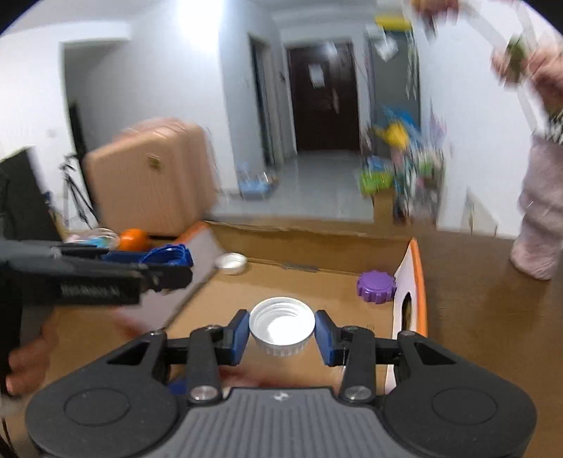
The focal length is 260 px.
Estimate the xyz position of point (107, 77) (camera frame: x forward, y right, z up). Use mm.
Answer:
(2438, -2465, 2477)

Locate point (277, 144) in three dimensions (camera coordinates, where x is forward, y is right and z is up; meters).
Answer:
(3.904, -0.069, 1.706)

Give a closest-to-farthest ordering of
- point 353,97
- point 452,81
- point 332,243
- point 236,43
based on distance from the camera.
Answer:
1. point 332,243
2. point 452,81
3. point 236,43
4. point 353,97

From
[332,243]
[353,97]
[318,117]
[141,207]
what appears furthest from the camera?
[318,117]

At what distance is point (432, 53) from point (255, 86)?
7.701ft

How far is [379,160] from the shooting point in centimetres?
268.4

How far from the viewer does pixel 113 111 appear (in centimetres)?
271.7

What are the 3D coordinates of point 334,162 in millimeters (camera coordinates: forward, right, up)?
(3956, 828, 1434)

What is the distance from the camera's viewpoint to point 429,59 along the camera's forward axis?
1524mm

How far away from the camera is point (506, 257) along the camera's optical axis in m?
0.362

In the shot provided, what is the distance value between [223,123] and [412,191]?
6.532 feet

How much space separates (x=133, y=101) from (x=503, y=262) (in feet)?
12.413

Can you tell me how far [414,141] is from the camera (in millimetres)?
1891

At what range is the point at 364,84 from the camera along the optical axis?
3594 mm

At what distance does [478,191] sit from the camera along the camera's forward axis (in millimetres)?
975

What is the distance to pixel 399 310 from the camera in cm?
28.0

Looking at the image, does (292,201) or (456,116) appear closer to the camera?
(456,116)

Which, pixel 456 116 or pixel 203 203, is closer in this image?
pixel 203 203

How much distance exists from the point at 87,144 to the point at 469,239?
4.842 m

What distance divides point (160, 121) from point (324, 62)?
171.90 inches

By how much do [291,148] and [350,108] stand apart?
4.247ft

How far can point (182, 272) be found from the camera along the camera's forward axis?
7.42 inches

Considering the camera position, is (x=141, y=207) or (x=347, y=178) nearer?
(x=141, y=207)
